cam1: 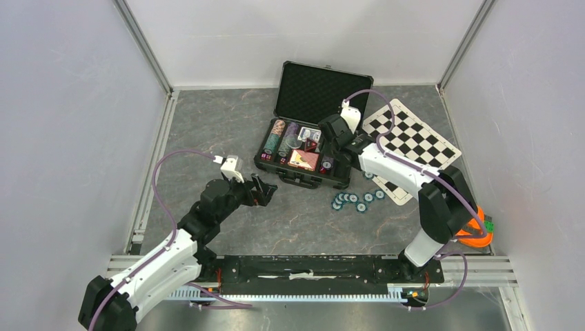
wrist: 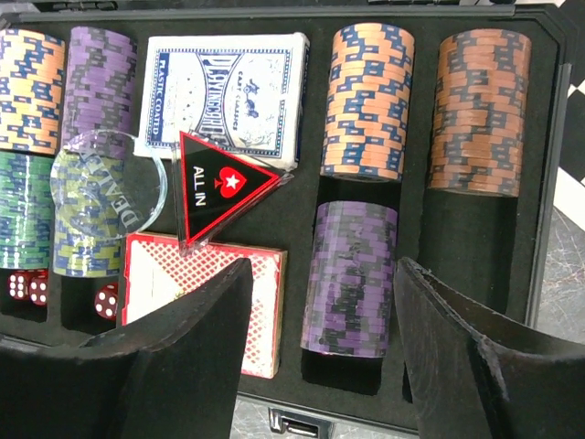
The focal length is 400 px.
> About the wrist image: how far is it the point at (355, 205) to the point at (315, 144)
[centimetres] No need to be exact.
4
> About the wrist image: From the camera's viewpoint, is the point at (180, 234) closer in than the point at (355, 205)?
No
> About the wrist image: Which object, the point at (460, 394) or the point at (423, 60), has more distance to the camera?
point at (423, 60)
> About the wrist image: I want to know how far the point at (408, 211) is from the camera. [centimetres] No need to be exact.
18
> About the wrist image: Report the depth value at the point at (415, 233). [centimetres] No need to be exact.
18
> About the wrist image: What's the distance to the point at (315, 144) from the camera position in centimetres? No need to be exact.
20
